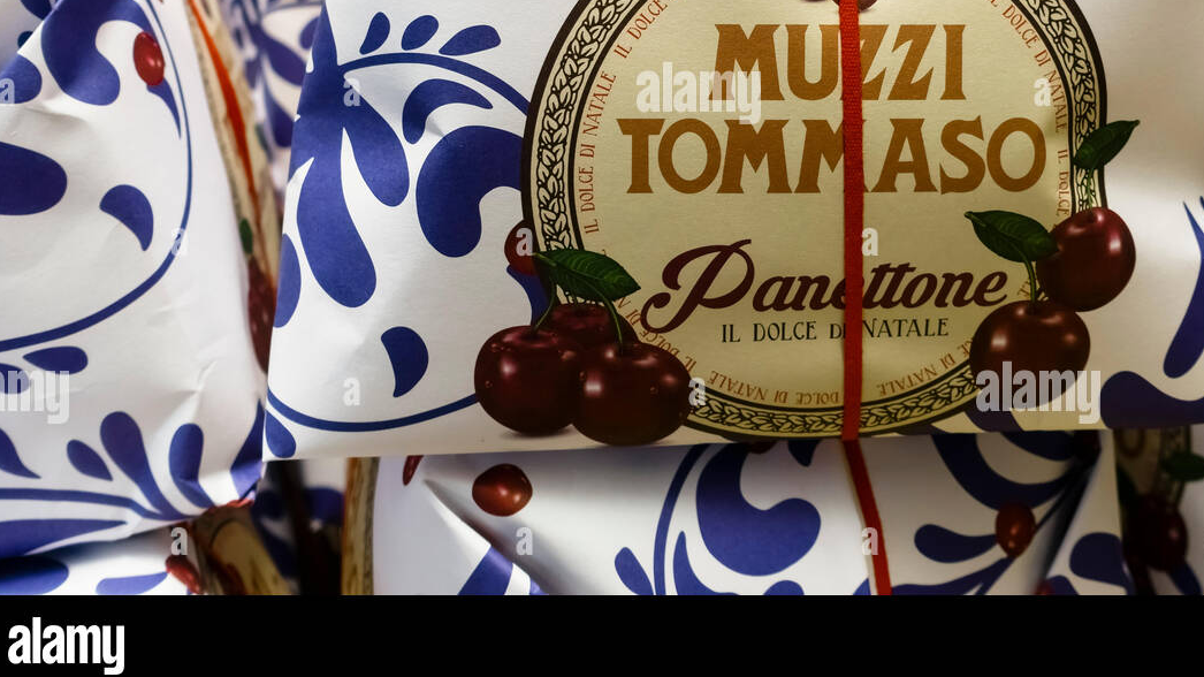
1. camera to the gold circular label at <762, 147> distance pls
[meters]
0.345
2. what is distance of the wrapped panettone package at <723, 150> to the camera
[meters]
0.345
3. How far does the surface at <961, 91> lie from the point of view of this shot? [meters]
0.348
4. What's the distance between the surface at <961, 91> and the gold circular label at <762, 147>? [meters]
0.049
